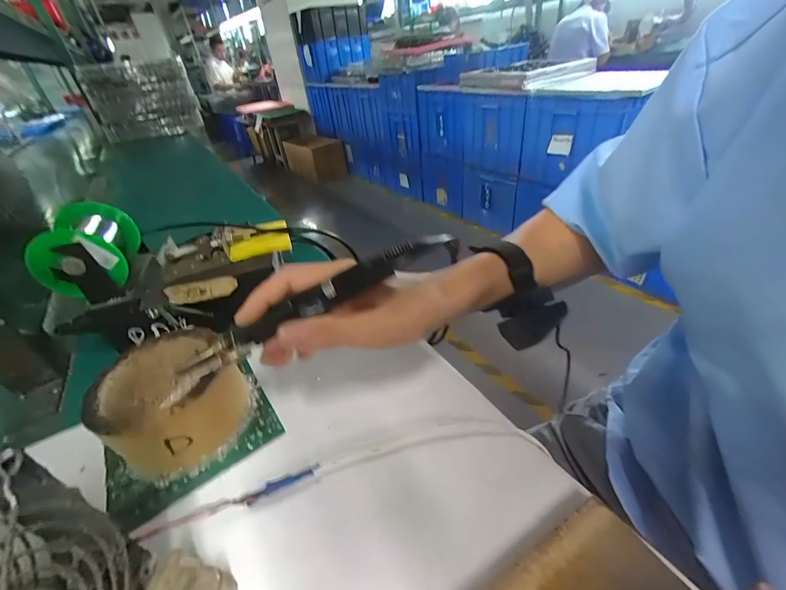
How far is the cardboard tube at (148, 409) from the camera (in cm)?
26.9
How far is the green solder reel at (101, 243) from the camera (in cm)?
33.3
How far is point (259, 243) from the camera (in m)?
0.380
